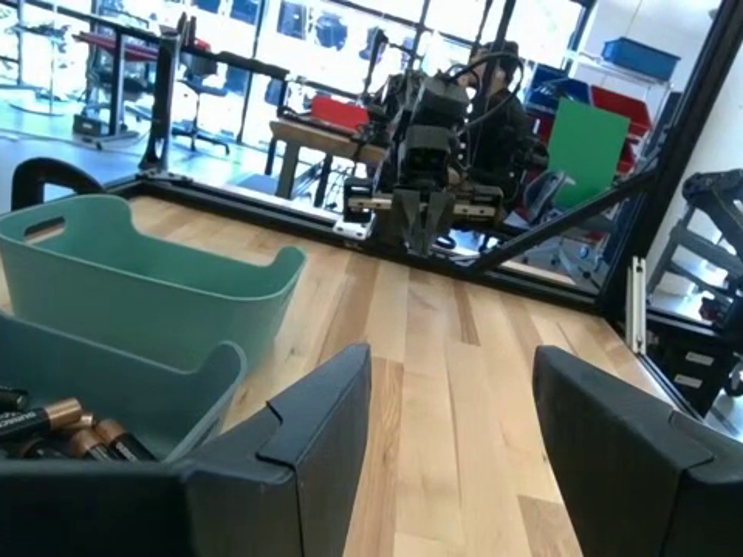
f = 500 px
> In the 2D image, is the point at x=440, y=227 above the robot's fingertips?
Yes.
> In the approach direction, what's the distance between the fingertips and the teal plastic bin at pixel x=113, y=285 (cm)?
20.7 cm.
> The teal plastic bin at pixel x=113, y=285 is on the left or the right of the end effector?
Left.
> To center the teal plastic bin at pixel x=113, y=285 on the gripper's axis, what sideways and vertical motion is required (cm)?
Left 20.5 cm and down 5.6 cm.
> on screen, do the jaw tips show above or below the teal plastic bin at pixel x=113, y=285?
Below.
